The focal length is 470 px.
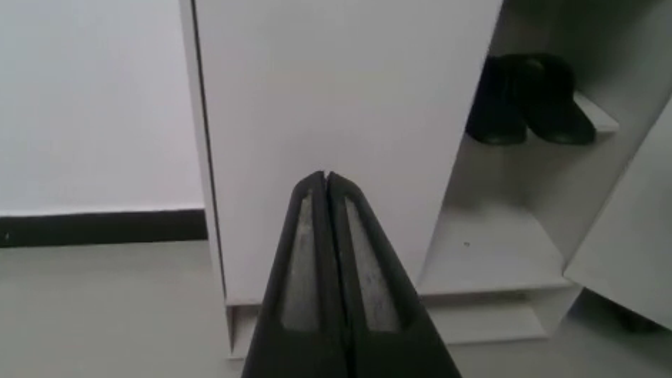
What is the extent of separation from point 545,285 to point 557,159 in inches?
7.58

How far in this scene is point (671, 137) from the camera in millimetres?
537

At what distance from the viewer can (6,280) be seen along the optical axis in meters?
0.743

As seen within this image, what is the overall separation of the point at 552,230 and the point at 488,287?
0.161 metres

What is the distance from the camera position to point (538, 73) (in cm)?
64.9

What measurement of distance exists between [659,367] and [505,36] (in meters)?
0.561

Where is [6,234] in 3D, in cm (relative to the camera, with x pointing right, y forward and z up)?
(-58.8, 76.9, -8.1)

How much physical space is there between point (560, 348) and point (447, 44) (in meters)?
0.579

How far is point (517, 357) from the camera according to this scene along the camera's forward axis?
0.745 meters

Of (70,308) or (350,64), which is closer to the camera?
(350,64)

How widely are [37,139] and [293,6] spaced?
0.552 meters

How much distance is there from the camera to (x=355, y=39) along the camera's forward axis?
1.273ft

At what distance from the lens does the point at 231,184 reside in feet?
1.485

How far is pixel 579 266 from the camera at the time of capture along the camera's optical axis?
0.663 m

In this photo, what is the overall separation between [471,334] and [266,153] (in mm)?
486

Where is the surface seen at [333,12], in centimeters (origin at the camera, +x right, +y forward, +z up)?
(-0.3, 37.1, 13.8)

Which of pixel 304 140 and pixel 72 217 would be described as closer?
pixel 304 140

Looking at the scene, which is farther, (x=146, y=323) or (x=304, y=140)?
(x=146, y=323)

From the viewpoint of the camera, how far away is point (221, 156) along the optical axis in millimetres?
430

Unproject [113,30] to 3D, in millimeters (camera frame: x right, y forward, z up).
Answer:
(-307, 621, 219)

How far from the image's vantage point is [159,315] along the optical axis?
72.5cm
